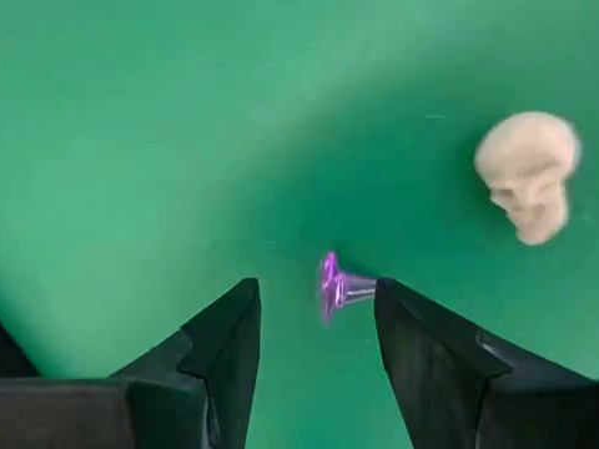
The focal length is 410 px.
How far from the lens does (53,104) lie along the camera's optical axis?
0.11m

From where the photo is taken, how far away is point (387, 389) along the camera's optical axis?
121 mm

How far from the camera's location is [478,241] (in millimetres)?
109

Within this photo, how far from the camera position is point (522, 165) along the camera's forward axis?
0.10 m

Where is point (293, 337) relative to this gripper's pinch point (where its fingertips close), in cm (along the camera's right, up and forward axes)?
(-0.7, -1.4, 1.1)

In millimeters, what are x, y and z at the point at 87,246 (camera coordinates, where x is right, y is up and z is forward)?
(-65, -7, 121)

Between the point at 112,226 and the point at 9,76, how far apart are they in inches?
2.05

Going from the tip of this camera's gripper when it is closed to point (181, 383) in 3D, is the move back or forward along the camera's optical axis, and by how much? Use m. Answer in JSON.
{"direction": "back", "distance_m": 0.054}

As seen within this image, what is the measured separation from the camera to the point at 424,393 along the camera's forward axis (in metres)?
0.08

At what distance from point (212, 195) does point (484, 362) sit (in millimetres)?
78

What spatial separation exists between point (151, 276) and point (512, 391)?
9.9cm

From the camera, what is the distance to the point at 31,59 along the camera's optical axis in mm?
110

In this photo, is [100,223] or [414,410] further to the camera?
[100,223]

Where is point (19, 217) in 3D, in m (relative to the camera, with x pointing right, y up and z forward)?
(-0.088, 0.002, 0.121)

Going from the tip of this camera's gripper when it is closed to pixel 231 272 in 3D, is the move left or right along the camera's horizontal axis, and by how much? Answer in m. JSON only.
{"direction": "left", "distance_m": 0.025}

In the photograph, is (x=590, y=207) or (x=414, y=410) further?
(x=590, y=207)

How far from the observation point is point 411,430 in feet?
0.28

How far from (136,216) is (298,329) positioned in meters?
0.06

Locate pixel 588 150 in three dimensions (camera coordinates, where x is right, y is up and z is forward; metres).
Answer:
(0.070, 0.018, 0.102)

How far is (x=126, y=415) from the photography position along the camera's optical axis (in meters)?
0.04

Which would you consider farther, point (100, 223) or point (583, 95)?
point (100, 223)

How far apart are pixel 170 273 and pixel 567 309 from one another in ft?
0.36

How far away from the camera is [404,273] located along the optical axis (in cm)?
11.3

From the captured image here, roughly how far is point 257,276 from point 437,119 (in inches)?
2.54

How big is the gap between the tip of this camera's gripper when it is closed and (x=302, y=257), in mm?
13
